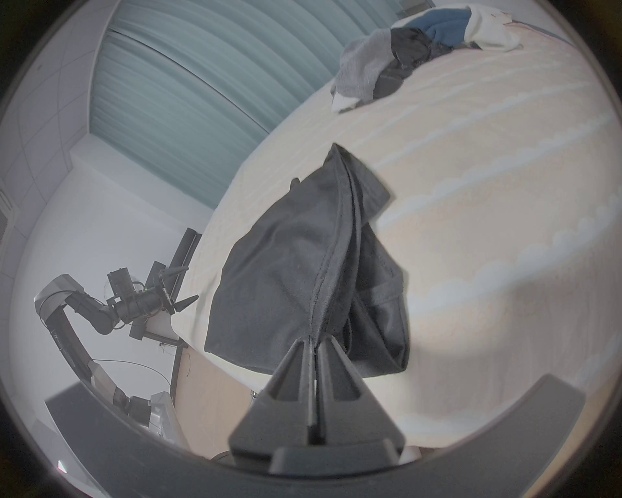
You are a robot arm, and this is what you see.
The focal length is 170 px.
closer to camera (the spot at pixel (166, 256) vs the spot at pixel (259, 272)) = spot at pixel (259, 272)
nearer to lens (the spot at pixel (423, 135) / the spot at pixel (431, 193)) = spot at pixel (431, 193)
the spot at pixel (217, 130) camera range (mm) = 1359
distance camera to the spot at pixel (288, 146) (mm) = 488
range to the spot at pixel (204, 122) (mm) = 1263
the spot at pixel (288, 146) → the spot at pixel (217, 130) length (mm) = 1519
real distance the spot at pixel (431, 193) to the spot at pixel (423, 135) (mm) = 87
